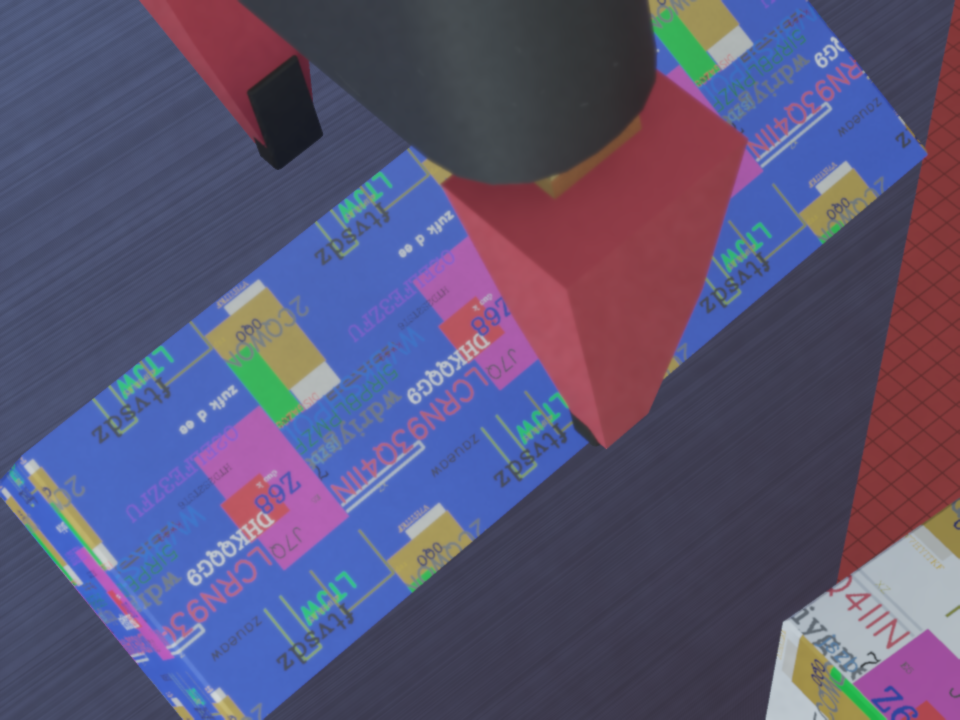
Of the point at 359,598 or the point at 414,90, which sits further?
the point at 359,598

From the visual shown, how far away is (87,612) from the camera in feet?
3.582

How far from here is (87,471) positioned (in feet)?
1.821

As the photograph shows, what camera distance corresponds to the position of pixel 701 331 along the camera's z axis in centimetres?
58.8

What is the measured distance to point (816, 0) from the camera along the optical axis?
3.910ft

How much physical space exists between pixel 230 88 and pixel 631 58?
0.490 ft

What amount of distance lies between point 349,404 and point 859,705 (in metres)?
0.138

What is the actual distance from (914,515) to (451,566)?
27.57 inches

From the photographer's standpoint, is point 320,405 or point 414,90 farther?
point 320,405

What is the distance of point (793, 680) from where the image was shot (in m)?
0.646

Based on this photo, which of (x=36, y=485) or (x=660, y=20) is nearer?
(x=36, y=485)

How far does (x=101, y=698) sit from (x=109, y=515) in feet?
1.972

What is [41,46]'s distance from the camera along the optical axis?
2.827ft

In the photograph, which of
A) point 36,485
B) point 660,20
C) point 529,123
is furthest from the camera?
point 660,20

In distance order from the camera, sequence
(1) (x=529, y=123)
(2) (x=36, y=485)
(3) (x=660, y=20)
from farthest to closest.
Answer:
(3) (x=660, y=20), (2) (x=36, y=485), (1) (x=529, y=123)

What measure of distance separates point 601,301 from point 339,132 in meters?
0.524

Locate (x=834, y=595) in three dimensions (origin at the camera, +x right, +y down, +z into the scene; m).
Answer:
(0.078, 0.052, 0.638)

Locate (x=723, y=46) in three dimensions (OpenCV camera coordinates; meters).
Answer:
(0.050, -0.065, 0.597)

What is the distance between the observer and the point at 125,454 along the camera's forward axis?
55.7cm

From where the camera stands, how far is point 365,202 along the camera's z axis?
1.887 ft

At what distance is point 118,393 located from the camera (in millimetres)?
558

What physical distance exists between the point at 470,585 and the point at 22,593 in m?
0.313

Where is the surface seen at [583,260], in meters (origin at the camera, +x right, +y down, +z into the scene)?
(0.017, -0.016, 0.474)
